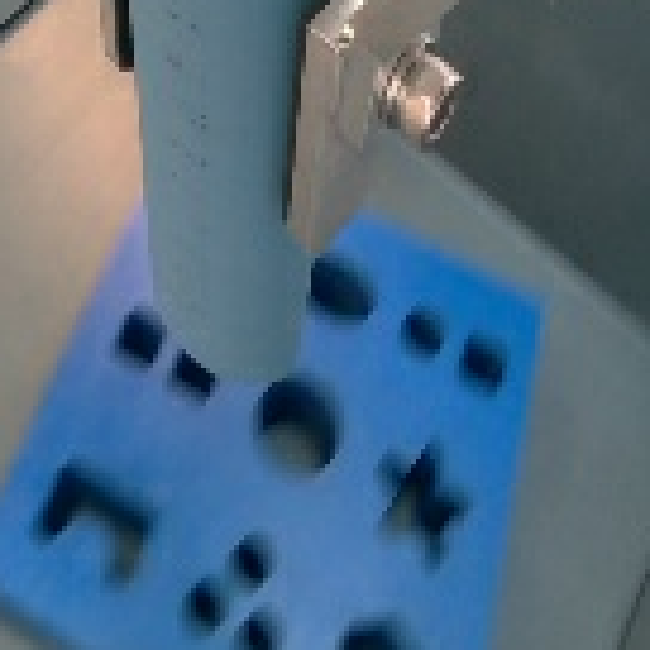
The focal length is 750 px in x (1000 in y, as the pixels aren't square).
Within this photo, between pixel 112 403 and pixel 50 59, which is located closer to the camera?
pixel 112 403

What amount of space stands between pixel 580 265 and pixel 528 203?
0.144 ft

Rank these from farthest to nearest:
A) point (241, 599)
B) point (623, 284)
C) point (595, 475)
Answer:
point (623, 284), point (595, 475), point (241, 599)

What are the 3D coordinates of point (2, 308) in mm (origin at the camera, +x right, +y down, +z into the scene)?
(-197, -7, 433)

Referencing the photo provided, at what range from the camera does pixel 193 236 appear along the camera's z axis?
14.8 centimetres

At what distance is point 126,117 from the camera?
503 mm

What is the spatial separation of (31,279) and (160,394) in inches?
5.01

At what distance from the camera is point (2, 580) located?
331 mm

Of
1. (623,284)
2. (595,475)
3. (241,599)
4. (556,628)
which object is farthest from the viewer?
(623,284)

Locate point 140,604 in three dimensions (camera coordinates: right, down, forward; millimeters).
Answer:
(-85, 96, 339)

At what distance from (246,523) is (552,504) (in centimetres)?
18.6

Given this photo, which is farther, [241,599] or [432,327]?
[432,327]

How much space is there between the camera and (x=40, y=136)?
19.07 inches

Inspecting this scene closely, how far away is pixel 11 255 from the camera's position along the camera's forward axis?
1.467 ft

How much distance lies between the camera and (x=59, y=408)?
366 mm

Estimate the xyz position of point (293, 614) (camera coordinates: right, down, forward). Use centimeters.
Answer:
(-1.6, 9.9, 35.2)

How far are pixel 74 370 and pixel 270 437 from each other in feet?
0.388

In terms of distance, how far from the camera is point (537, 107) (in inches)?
19.08

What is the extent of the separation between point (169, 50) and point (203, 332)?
0.057 meters

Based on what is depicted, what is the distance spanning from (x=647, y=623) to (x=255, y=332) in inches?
13.22

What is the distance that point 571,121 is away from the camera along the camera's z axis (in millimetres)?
477

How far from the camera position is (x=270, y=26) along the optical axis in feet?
0.375

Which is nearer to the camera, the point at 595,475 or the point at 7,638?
the point at 7,638
